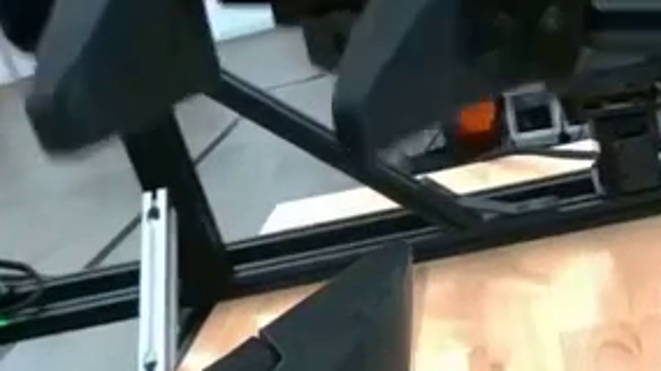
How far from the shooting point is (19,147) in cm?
474.6

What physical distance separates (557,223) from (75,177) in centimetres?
381.3

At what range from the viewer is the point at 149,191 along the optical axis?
622 millimetres

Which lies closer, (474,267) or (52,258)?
(474,267)

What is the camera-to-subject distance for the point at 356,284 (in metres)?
0.09

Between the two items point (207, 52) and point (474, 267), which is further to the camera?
point (474, 267)

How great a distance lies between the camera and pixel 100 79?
0.14m

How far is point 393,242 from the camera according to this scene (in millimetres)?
618

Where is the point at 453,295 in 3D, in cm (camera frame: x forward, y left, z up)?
(54.8, -9.1, -8.1)

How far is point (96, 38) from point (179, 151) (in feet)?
1.60

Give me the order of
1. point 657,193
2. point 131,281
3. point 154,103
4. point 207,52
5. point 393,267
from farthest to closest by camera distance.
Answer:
point 131,281 → point 657,193 → point 207,52 → point 154,103 → point 393,267

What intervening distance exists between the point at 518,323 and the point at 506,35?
1.214ft

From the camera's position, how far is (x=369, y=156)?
11.1 centimetres

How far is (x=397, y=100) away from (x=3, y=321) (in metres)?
0.68

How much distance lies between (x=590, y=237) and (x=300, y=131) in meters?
0.24

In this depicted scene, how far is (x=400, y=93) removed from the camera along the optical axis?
0.378 ft

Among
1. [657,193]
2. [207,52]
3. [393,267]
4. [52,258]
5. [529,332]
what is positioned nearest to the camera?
[393,267]

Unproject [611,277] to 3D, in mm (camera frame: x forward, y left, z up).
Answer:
(501, -195, -64)

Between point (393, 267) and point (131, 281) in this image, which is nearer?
point (393, 267)

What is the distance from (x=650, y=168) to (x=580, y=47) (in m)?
0.44

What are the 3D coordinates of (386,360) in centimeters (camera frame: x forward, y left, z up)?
(8.6, -0.7, -2.0)

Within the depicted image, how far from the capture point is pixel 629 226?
552 millimetres

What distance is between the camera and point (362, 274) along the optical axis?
0.309ft
